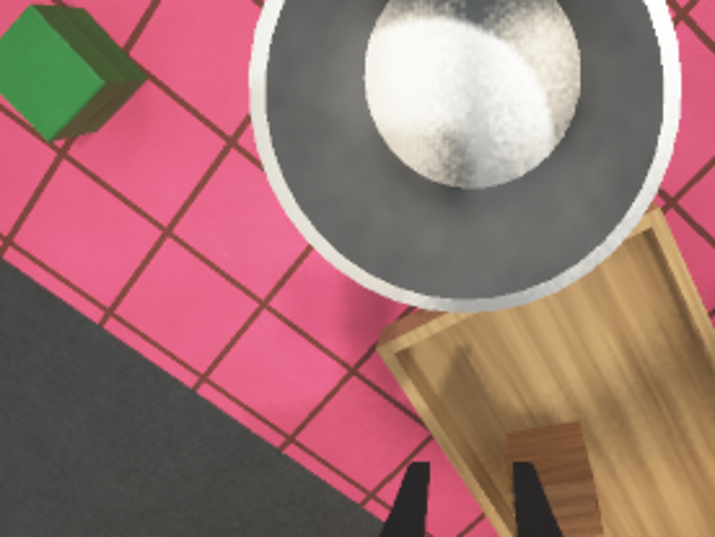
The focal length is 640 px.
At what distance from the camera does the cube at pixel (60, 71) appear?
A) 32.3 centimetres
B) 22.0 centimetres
B

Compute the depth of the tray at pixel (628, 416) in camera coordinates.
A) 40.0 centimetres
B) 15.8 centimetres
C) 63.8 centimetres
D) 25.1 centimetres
D

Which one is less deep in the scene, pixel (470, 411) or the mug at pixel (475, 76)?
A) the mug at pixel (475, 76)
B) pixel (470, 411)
A

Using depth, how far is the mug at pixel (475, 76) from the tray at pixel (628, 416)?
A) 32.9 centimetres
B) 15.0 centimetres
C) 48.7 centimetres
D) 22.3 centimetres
B

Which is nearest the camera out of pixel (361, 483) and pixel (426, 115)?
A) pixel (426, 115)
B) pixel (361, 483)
A

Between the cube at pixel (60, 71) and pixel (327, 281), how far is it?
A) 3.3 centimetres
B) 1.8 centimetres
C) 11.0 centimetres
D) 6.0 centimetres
C

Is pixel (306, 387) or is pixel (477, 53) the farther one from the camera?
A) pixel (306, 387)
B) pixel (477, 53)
A

